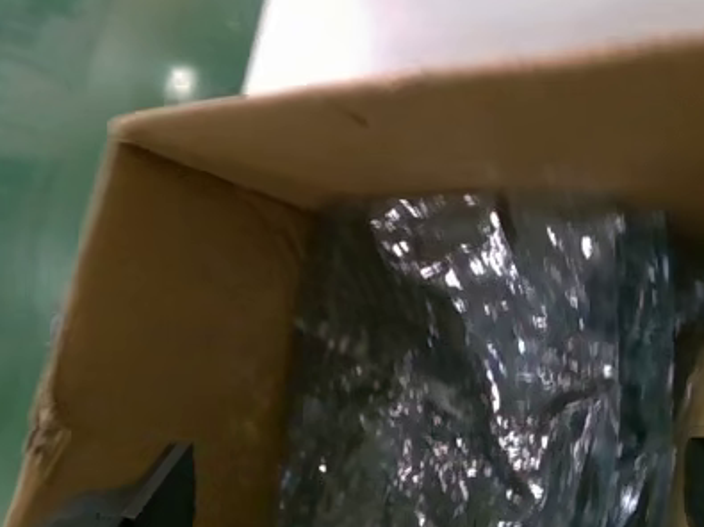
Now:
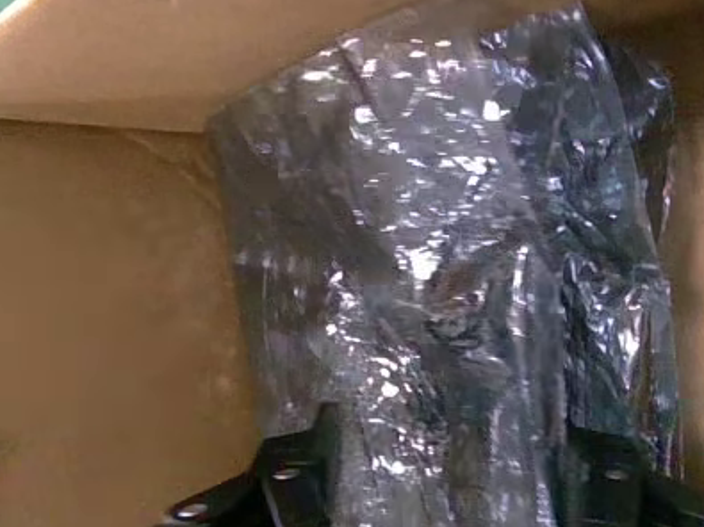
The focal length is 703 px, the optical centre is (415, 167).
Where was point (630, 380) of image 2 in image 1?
out of view
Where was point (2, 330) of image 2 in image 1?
[108, 330]
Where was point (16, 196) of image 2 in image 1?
[152, 221]
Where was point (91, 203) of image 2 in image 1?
[203, 243]
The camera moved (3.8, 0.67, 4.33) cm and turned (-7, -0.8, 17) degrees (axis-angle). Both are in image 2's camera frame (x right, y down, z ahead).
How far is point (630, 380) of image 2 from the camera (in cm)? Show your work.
In image 1: out of view, so can't triangulate
Estimated depth ≈ 19.4 cm
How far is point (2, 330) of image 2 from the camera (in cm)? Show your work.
In image 1: (108, 330)
Lens distortion: small
With the camera's turn undone = (108, 330) rotated by (7, 0.8, -17) degrees = (174, 320)
Disparity in x = 174 − 2 = 172 px
Pixels from centre = 174 − 415 = -241 px
Depth = (focal length × move right − pixels from centre × move ahead) ÷ disparity = (703 × 3.8 − (-241) × 4.33) ÷ 172 = (2671.4 − (-1043.53)) ÷ 172 = 3714.93 ÷ 172 = 21.6 cm
